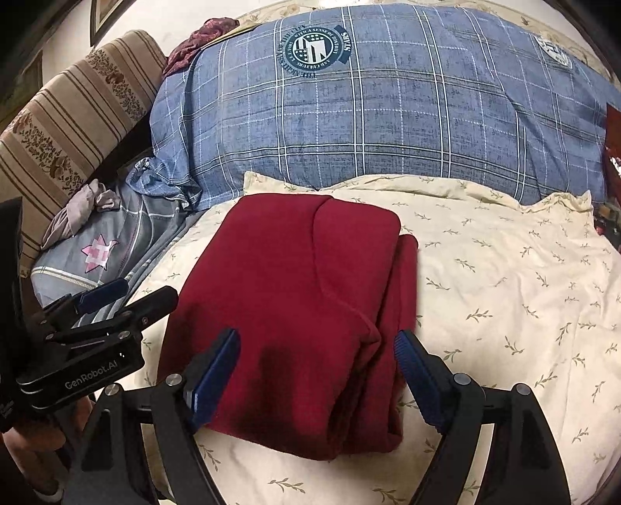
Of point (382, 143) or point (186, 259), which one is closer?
point (186, 259)

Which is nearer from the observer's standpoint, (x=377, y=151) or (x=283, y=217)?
(x=283, y=217)

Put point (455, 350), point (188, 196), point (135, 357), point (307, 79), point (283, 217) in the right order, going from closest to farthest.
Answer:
point (135, 357) → point (455, 350) → point (283, 217) → point (307, 79) → point (188, 196)

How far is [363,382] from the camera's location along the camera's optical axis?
5.06 inches

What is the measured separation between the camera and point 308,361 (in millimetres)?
127

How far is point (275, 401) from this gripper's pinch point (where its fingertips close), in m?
0.046

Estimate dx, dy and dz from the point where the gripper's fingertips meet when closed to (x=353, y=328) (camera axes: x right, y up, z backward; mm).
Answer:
(22, 0, -8)

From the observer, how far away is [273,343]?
0.457 ft

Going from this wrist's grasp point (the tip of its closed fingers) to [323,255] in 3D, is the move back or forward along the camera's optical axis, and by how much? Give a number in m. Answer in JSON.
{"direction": "forward", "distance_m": 0.056}

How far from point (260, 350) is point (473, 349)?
162 millimetres

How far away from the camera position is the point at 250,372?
126 millimetres

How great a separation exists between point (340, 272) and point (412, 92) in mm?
373

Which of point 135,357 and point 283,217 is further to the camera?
point 283,217

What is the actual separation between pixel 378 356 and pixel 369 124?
1.259 ft

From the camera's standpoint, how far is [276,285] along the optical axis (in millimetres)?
174

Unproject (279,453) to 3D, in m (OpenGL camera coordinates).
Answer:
(-0.026, -0.135, -0.131)

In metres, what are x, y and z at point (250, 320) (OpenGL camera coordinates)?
(-0.044, -0.037, -0.154)

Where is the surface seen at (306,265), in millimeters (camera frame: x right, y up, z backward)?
(-7, 1, -182)

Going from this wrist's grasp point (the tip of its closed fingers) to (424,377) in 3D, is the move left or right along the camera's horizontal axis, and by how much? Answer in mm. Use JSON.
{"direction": "right", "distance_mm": 41}

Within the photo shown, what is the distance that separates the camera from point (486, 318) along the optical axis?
6.57 inches

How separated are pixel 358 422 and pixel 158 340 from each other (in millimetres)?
226

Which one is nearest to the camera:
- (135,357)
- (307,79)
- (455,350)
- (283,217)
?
(135,357)

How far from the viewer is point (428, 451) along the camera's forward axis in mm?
108

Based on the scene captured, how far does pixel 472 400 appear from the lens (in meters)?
0.057

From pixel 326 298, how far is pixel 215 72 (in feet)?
1.950

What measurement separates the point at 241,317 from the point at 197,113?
56.7cm

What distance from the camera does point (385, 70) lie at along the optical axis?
308 mm
